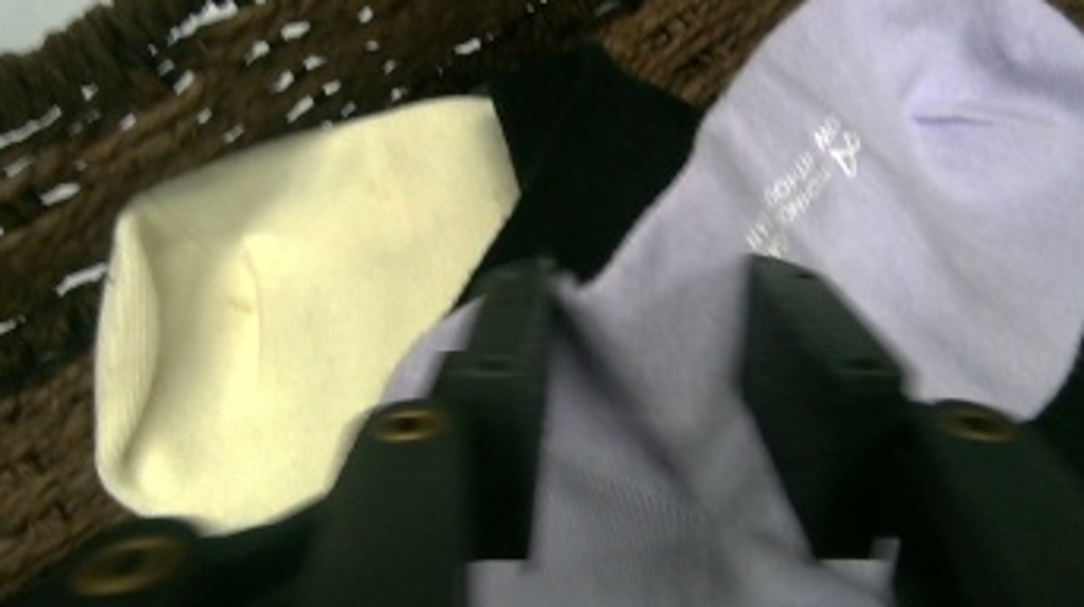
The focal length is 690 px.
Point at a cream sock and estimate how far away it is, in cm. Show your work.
Pixel: (286, 292)
Opposite edges: (121, 503), (382, 115)
Size in the image = √((382 − 121)² + (503 − 115)²) = 468 px
Physical size ≈ 8.7 cm
Distance = focal length × physical size / size in the image = 690 × 8.7 / 468 = 12.8 cm
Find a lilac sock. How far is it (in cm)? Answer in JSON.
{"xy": [886, 197], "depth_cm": 12.1}
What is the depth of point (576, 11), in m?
0.163
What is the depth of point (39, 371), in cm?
14.8
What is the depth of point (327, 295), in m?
0.136
